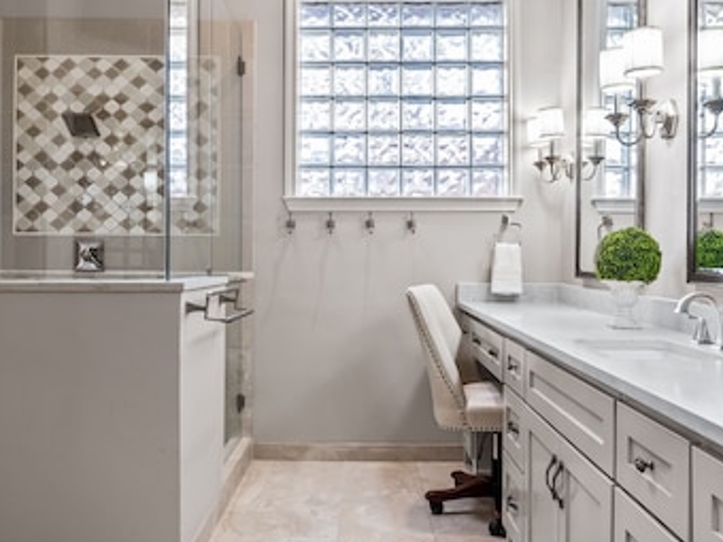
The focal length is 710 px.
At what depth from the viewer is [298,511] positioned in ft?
9.40

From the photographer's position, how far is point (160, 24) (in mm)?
2579

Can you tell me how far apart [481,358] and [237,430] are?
121cm

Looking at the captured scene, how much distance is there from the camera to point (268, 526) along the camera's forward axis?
2706mm

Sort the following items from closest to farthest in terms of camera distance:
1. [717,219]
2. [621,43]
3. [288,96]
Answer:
[717,219] → [621,43] → [288,96]

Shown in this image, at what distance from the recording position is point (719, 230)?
2071 mm

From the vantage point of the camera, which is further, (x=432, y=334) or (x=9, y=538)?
(x=432, y=334)

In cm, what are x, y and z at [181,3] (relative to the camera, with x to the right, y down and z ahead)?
(-69, -103, 269)

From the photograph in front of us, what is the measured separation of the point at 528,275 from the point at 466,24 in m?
1.34

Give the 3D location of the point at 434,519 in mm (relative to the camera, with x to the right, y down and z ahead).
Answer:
(286, 970, 2770)

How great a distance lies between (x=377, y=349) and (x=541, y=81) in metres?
1.60

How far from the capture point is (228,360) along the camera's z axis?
3139mm

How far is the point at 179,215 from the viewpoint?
249cm

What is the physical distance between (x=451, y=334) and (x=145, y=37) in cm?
176

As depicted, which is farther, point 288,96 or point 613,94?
point 288,96

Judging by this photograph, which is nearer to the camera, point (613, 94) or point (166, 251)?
point (166, 251)

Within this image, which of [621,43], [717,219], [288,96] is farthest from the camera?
[288,96]

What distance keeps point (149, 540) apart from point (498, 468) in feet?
4.41

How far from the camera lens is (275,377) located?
359 cm

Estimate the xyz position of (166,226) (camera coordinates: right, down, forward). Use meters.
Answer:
(-0.65, -0.15, 2.36)

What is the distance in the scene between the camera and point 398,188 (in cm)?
366

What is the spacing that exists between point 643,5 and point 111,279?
2143 mm

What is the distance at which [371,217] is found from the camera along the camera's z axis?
140 inches
